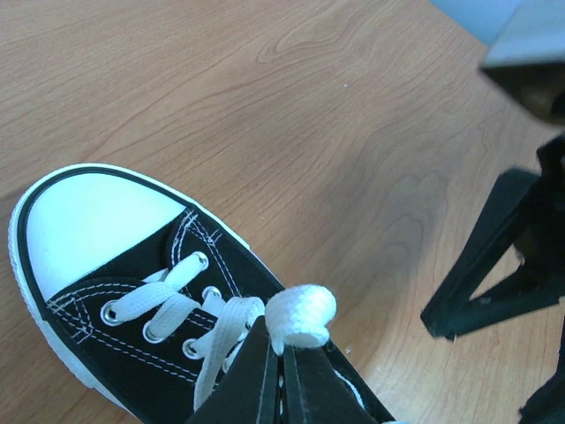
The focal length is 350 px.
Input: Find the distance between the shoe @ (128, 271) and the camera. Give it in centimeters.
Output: Around 14 cm
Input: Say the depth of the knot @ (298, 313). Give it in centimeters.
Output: Around 8 cm
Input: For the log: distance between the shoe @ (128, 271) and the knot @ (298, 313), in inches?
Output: Around 4 in
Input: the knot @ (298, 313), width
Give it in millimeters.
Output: Around 18 mm
